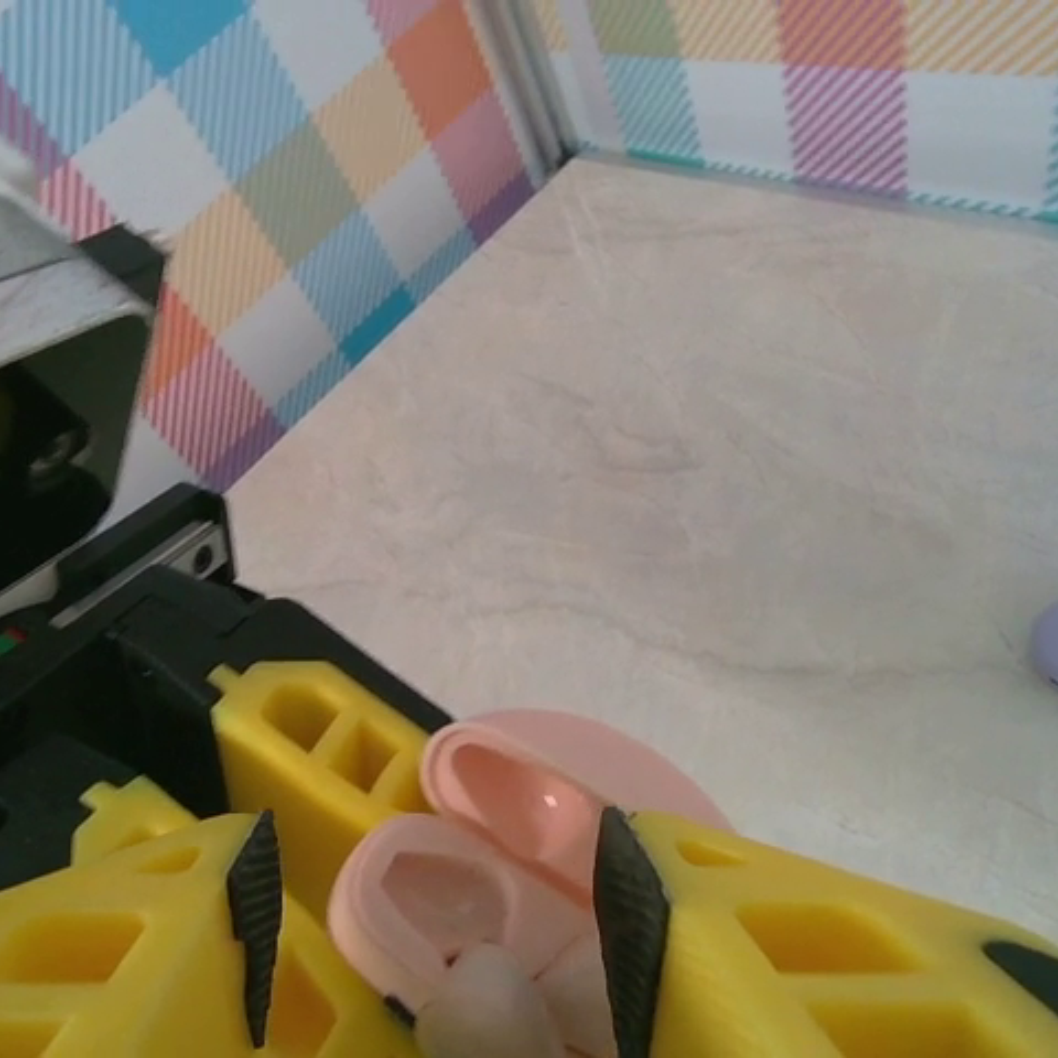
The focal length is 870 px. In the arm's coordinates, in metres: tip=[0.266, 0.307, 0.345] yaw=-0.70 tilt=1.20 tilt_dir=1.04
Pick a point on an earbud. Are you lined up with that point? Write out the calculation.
Earbud: at (488, 1017)
Where the gripper would land if lowered straight down: (498, 913)
Error right in the picture ≈ 0.000 m
Error up in the picture ≈ -0.013 m
Picture right, in the arm's axes = (cos(yaw), sin(yaw)) = (cos(-0.70), sin(-0.70)) = (0.765, -0.644)
Picture up, in the arm's axes = (-sin(yaw), cos(yaw)) = (0.644, 0.765)
Move = error right · picture right + error up · picture up = 0.000 · (0.765, -0.644) + (-0.013) · (0.644, 0.765) = (-0.008, -0.010) m
New position = tip + move = (0.266, 0.307) + (-0.008, -0.010) = (0.258, 0.297) m
Length of the move = √((-0.008)² + (-0.010)²) = 0.013 m
Lined up (within 0.02 m)? 0.013 < 0.02, so yes
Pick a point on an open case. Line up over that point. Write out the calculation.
Open case: at (530, 794)
Where the gripper would land if lowered straight down: (498, 913)
Error right in the picture ≈ 0.006 m
Error up in the picture ≈ 0.014 m
Picture right, in the arm's axes = (cos(yaw), sin(yaw)) = (cos(-0.70), sin(-0.70)) = (0.765, -0.644)
Picture up, in the arm's axes = (-sin(yaw), cos(yaw)) = (0.644, 0.765)
Move = error right · picture right + error up · picture up = 0.006 · (0.765, -0.644) + 0.014 · (0.644, 0.765) = (0.014, 0.007) m
New position = tip + move = (0.266, 0.307) + (0.014, 0.007) = (0.280, 0.314) m
Length of the move = √(0.014² + 0.007²) = 0.016 m
Already lined up (within 0.02 m)? 0.016 < 0.02, so yes
